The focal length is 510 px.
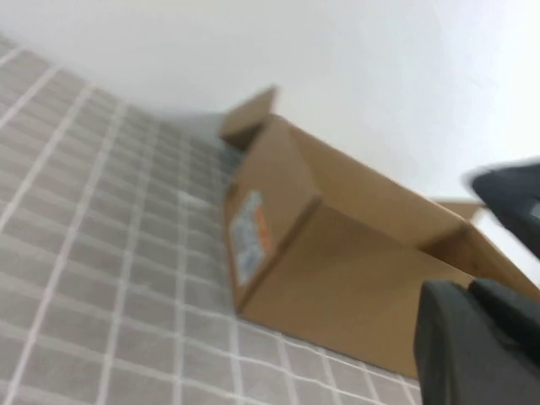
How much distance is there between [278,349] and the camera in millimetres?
441

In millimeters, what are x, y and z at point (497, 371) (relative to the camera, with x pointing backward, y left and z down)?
(-71, -32, 22)

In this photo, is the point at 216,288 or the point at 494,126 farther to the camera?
the point at 494,126

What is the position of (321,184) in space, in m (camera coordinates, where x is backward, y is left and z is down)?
(-0.607, -0.065, -0.035)

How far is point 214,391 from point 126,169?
0.301m

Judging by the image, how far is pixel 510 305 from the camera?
9.6 centimetres

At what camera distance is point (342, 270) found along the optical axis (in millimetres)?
421

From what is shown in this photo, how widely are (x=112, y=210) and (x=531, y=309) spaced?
1.429 feet

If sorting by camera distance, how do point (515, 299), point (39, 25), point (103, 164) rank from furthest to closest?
point (39, 25) > point (103, 164) > point (515, 299)

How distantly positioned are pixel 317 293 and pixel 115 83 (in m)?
0.457

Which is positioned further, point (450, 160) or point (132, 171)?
point (450, 160)

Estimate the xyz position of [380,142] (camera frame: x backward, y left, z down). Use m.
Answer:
(-0.819, -0.180, -0.115)

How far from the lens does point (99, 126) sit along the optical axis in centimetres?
63.1

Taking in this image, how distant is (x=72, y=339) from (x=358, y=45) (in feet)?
1.889

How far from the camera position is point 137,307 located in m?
0.389

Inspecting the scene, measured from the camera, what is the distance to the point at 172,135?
749 mm

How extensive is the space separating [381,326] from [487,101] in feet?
1.649

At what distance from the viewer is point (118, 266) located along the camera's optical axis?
0.418 m

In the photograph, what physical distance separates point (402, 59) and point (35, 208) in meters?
0.555

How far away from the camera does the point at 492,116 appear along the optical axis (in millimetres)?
820

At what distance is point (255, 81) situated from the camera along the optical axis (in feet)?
2.436

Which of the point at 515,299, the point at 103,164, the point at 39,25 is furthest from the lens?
the point at 39,25

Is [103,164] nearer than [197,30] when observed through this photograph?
Yes
